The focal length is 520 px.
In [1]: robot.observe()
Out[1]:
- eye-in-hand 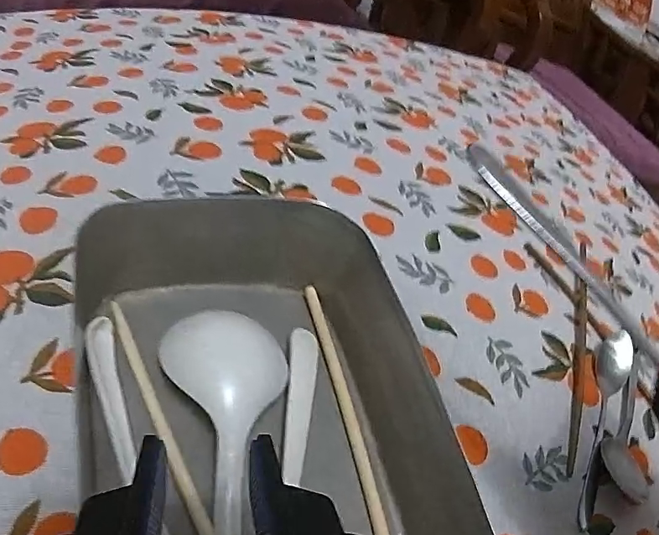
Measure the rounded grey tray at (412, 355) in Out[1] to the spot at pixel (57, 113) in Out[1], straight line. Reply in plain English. The rounded grey tray at (412, 355) in Out[1] and the spot at pixel (57, 113) in Out[1] sit about 302 mm from each other.
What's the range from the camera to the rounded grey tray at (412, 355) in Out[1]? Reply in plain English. The distance between the camera and the rounded grey tray at (412, 355) in Out[1] comes out to 193 mm.
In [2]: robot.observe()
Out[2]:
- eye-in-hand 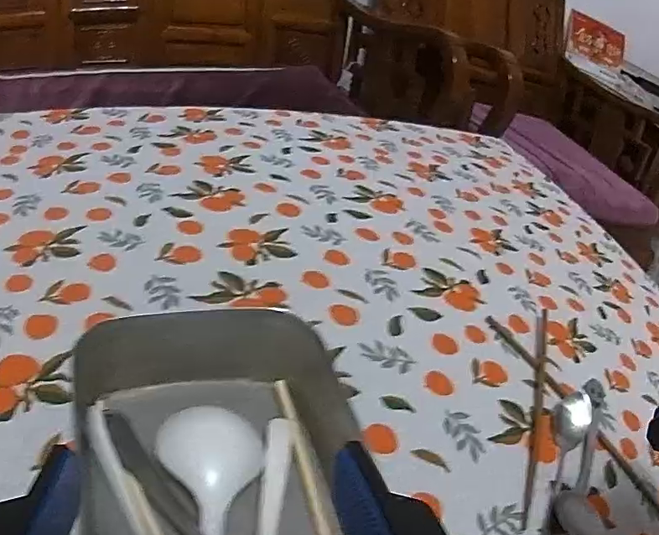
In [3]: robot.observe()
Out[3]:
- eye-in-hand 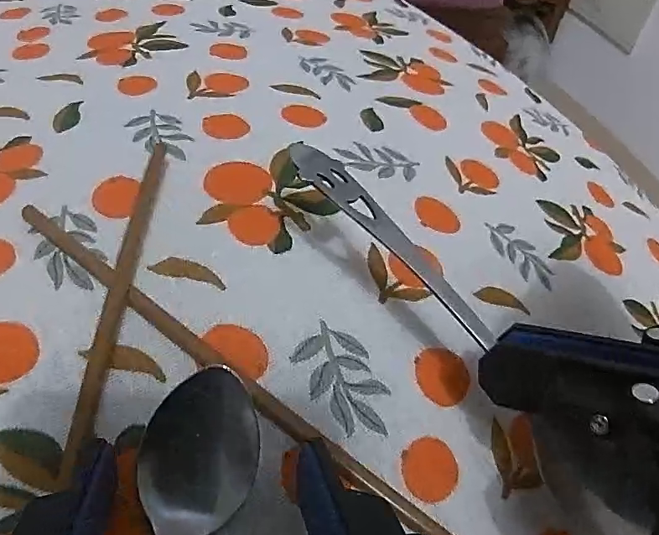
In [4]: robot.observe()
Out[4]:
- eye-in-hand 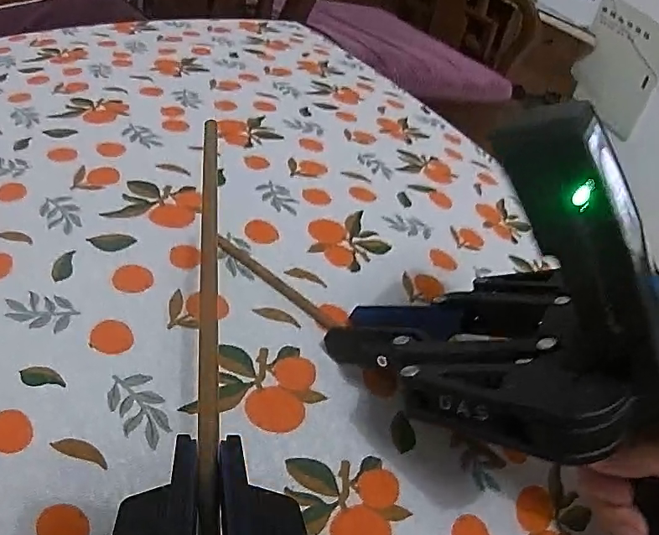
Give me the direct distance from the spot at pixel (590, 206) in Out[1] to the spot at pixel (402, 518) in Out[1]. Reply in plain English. Straight-line distance, the spot at pixel (590, 206) in Out[1] to the spot at pixel (402, 518) in Out[1]: 401 mm.
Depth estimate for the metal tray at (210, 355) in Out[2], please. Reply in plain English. From where the picture was taken, the metal tray at (210, 355) in Out[2] is about 270 mm away.
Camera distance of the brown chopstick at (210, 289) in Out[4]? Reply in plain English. Along the camera's viewing axis, the brown chopstick at (210, 289) in Out[4] is 161 mm out.
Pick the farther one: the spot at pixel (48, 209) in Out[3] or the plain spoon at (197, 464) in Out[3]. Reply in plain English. As for the spot at pixel (48, 209) in Out[3] and the plain spoon at (197, 464) in Out[3], the farther away is the spot at pixel (48, 209) in Out[3].
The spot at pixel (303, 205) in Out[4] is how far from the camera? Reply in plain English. The spot at pixel (303, 205) in Out[4] appears at a camera distance of 348 mm.
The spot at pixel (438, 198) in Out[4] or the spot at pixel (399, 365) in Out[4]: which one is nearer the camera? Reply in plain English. Between the spot at pixel (438, 198) in Out[4] and the spot at pixel (399, 365) in Out[4], the one that comes first in depth is the spot at pixel (399, 365) in Out[4].
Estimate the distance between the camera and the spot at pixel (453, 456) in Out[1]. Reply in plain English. The depth at the spot at pixel (453, 456) in Out[1] is 165 mm.
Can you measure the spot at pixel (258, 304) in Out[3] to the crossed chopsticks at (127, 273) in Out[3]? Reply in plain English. The vector from the spot at pixel (258, 304) in Out[3] to the crossed chopsticks at (127, 273) in Out[3] has a length of 43 mm.
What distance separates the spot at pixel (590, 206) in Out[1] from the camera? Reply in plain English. The distance between the lens and the spot at pixel (590, 206) in Out[1] is 472 mm.
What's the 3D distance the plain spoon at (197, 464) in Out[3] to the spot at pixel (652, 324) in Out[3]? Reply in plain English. The distance from the plain spoon at (197, 464) in Out[3] to the spot at pixel (652, 324) in Out[3] is 222 mm.
